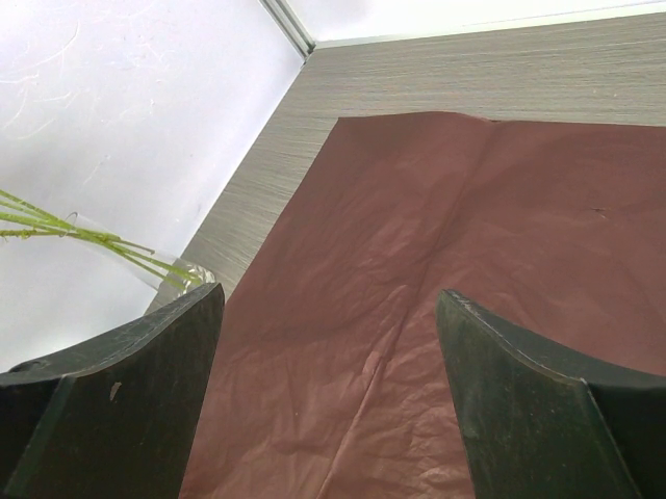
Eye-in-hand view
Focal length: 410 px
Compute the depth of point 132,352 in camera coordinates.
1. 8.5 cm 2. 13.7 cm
1.
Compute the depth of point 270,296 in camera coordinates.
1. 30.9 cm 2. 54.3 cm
2.
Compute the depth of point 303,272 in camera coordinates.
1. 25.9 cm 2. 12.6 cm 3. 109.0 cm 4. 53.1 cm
4.
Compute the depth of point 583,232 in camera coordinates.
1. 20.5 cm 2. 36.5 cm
2.
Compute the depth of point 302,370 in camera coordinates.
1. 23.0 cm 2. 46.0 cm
2.
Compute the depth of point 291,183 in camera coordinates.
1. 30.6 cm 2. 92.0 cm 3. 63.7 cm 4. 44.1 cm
3.
